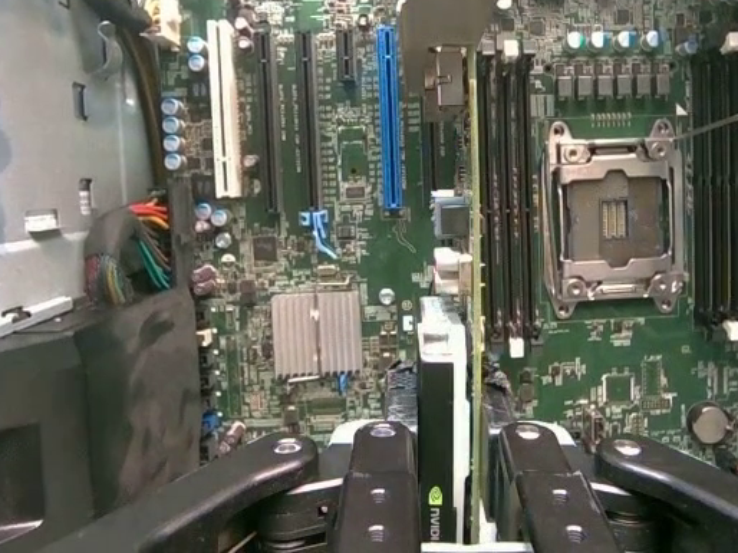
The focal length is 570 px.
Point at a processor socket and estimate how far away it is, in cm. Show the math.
Location: (612, 207)
Edge pixels: (610, 139), (614, 299)
Size in pixels = sqrt((614 - 610)^2 + (299 - 139)^2) = 160 px
Physical size: about 8.3 cm
Depth = focal length * physical size / size in pixels = 570 * 8.3 / 160 = 29.6 cm
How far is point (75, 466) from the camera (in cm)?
17.4
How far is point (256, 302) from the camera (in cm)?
29.1
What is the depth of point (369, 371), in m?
0.30
